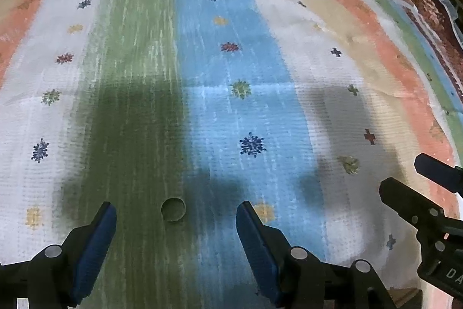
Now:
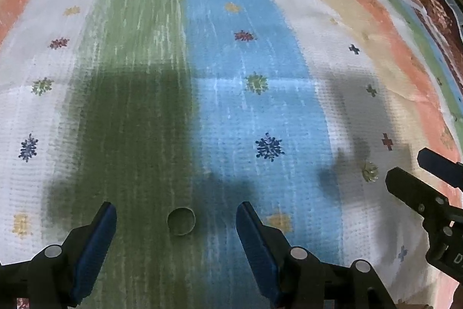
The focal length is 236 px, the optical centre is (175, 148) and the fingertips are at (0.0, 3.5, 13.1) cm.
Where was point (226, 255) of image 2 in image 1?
[214, 239]
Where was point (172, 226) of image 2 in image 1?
[166, 214]
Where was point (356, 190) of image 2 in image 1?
[337, 182]
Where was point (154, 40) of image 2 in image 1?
[148, 55]
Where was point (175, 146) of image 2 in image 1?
[168, 146]
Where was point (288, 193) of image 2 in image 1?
[271, 185]
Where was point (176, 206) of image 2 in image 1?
[168, 196]
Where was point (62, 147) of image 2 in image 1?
[70, 149]
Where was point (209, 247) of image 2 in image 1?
[198, 232]
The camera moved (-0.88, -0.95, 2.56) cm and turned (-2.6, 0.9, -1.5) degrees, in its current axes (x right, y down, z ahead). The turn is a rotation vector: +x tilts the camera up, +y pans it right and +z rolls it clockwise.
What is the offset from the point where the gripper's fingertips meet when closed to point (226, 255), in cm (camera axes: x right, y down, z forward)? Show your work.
Match in image 1: (214, 239)
Lens distortion: too large to triangulate
Estimated depth ~ 14.1 cm
Right of the camera ~ 3.3 cm
Down from the camera ~ 7.0 cm
Offset = (right, down, depth) - fingertips = (3.3, 7.0, 14.1) - (0.0, 3.5, 13.1) = (3.3, 3.5, 1.0) cm
Would closing now pinch that exact spot? no
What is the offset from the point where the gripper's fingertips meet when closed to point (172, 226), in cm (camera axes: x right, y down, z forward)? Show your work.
Match in image 1: (166, 214)
Lens distortion: small
Without the rotation = (166, 214) rotated by (2.6, -0.9, 1.5) degrees = (161, 202)
Shift in y = 202 - 226 = -24 px
Pixels from centre = 202 - 148 = 54 px
Depth = (focal length * move down - pixels from centre * move ahead) / shift = (236 * (-0.95) - 54 * 2.56) / (-24) = (-224.2 - 138.24) / (-24) = -362.44 / (-24) = 15.1 cm
Right of the camera ~ -0.2 cm
Down from the camera ~ 5.2 cm
Offset = (right, down, depth) - fingertips = (-0.2, 5.2, 15.1) - (0.0, 3.5, 13.1) = (-0.2, 1.7, 2.0) cm
Would closing now pinch that exact spot? no
